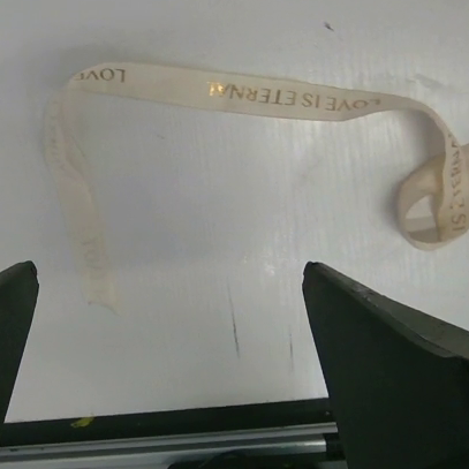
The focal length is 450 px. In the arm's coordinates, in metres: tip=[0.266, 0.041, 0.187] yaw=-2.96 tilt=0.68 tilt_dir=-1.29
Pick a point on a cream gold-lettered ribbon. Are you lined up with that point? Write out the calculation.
Cream gold-lettered ribbon: pixel (443, 178)
Spot straight below the gripper: (191, 194)
Offset right in the image ≈ 0.168 m
Offset up in the image ≈ 0.014 m
Image right, in the arm's axes = (cos(yaw), sin(yaw)) = (cos(-2.96), sin(-2.96)) = (-0.984, -0.181)
Image up, in the arm's axes = (-sin(yaw), cos(yaw)) = (0.181, -0.984)
Move = offset right * image right + offset up * image up = 0.168 * (-0.984, -0.181) + 0.014 * (0.181, -0.984) = (-0.163, -0.044) m
New position = tip + move = (0.266, 0.041) + (-0.163, -0.044) = (0.103, -0.003) m
Length of the move = sqrt((-0.163)^2 + (-0.044)^2) = 0.169 m
Lined up (within 0.02 m)? 0.169 >= 0.02, so no
